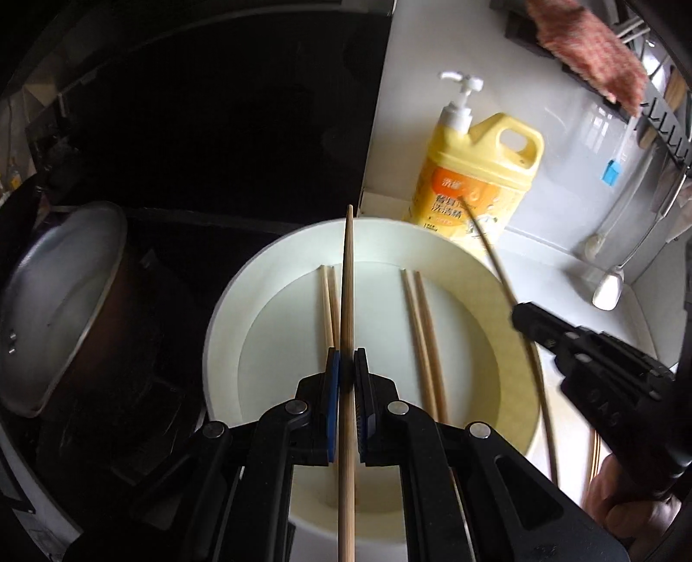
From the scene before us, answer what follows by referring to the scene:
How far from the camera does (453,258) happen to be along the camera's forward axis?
10.81 inches

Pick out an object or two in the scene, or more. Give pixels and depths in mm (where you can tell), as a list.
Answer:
- chopstick (347, 277): 165 mm
- white plate (229, 329): 203 mm
- metal pot lid (52, 303)

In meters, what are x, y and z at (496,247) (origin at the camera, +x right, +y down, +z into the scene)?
(0.263, -0.074, 0.407)

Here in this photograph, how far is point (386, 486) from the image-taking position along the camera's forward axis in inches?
6.69

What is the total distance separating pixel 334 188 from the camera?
1.001 ft

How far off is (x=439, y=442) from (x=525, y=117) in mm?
395

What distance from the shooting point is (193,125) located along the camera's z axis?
241 mm

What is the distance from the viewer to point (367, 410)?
77 mm

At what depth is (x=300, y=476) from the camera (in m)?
0.169

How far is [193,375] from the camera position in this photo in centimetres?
20.6

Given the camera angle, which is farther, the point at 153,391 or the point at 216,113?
the point at 216,113

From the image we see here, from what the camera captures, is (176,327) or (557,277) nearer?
(176,327)

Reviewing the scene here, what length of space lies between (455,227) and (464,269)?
2.69 inches

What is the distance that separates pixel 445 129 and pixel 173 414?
365 mm

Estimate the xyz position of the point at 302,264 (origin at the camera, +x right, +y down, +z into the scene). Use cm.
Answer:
(-4.7, -2.6, 27.6)

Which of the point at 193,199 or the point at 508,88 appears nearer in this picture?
the point at 508,88

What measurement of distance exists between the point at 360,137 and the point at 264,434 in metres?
0.277

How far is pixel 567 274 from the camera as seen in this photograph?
1.329 feet
